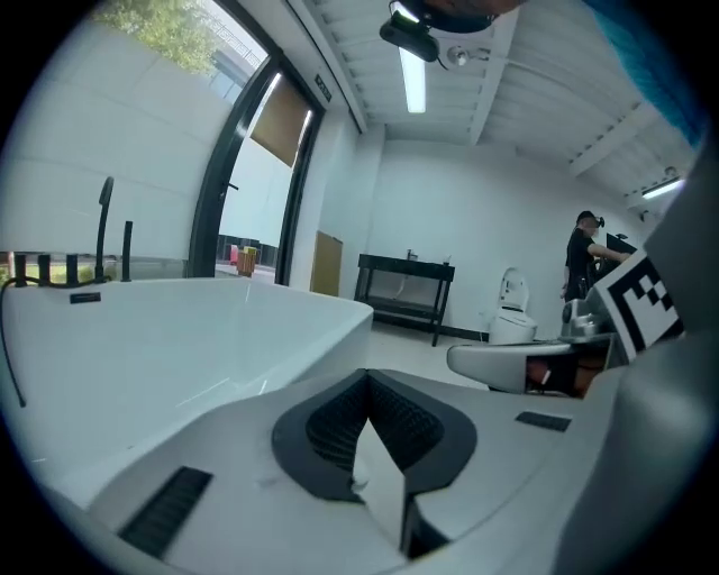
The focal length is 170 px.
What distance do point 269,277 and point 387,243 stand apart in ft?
4.953

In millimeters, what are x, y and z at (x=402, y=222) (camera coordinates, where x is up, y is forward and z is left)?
(806, 2159, -536)

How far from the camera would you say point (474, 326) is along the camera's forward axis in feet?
6.370

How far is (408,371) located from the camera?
115.5 cm

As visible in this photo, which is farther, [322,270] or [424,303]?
[424,303]

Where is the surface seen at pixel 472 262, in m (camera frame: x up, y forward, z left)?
(0.266, 1.923, -1.391)

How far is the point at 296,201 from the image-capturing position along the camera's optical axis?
164.7 cm

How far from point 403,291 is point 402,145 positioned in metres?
2.182

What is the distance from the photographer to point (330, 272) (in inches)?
78.58

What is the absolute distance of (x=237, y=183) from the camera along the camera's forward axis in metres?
1.021

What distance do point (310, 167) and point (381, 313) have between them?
80.54 inches

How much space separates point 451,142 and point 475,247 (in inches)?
65.87

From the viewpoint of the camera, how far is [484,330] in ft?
6.225

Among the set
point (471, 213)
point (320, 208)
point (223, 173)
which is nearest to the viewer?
point (223, 173)

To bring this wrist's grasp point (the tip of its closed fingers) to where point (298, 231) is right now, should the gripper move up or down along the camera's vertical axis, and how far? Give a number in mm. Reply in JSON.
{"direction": "up", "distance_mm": 602}

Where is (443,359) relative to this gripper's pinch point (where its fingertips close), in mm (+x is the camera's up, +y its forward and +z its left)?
(-640, 1256, -718)

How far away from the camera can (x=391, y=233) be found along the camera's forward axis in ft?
7.247

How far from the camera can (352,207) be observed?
2164 millimetres

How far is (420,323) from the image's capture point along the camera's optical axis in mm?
2172

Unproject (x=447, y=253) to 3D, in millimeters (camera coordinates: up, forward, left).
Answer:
(383, 2014, -1085)

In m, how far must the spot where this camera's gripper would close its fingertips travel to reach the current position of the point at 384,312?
2.255

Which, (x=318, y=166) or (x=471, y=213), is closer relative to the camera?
(x=318, y=166)

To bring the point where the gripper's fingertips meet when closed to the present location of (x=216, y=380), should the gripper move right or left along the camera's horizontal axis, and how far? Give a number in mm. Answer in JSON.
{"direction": "left", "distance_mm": 676}

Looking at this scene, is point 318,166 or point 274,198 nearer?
point 274,198

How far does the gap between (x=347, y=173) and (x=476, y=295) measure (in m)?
2.313

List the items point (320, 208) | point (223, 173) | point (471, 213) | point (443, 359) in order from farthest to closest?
point (471, 213)
point (320, 208)
point (443, 359)
point (223, 173)

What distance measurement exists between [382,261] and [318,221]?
0.776 meters
